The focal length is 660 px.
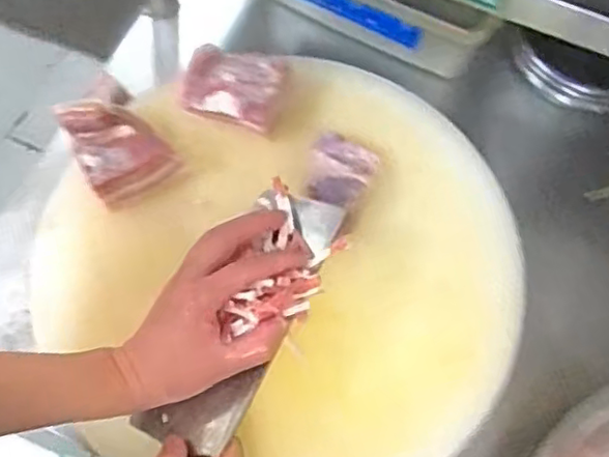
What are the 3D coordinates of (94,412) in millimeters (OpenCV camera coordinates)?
(-149, 131, 475)

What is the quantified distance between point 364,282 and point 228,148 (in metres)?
0.20

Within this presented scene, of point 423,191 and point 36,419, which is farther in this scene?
point 423,191

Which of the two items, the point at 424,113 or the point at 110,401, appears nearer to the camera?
the point at 110,401

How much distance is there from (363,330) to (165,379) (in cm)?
21.8

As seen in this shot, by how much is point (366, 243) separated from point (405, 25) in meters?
0.25

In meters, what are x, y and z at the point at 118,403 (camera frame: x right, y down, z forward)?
(-0.133, 0.125, 0.480)

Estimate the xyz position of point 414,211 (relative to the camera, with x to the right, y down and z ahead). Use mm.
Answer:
(108, -16, 646)

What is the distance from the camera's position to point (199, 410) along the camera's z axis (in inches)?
20.29

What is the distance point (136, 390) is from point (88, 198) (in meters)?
0.24

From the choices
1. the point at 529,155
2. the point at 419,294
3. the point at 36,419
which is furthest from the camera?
the point at 529,155

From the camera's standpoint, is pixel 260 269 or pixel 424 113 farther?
pixel 424 113

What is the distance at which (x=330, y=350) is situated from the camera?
0.63m

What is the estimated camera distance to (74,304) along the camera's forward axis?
678 millimetres

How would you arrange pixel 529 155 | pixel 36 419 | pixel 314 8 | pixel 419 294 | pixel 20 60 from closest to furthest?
pixel 36 419 → pixel 419 294 → pixel 314 8 → pixel 529 155 → pixel 20 60

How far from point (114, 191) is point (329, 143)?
0.21m

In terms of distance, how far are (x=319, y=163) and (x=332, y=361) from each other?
193 millimetres

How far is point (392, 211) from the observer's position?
0.65 meters

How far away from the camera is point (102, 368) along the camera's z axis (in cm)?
47.5

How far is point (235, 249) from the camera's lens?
20.72 inches

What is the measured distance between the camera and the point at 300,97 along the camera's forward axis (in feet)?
2.19

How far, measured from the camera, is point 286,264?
1.685ft

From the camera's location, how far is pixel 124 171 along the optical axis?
59.7cm
